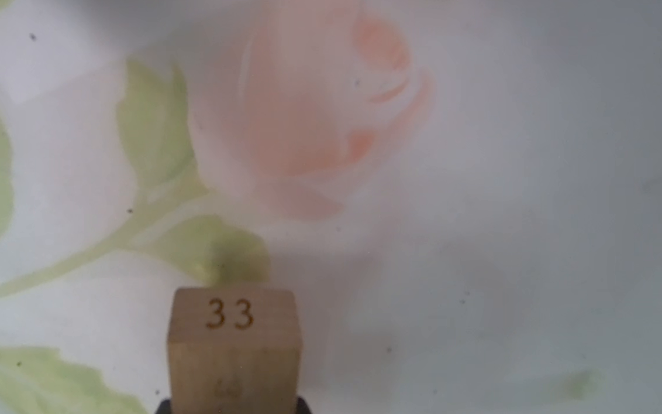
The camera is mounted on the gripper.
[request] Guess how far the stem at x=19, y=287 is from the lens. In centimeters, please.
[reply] 8.2 centimeters
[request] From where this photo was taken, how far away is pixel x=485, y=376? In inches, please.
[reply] 4.9 inches
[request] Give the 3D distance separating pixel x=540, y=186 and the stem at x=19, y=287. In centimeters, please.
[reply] 12.6 centimeters
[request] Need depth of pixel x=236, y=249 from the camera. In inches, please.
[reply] 3.6 inches
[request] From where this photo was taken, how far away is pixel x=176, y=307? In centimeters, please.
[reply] 7.5 centimeters
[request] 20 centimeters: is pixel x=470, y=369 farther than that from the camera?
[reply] no
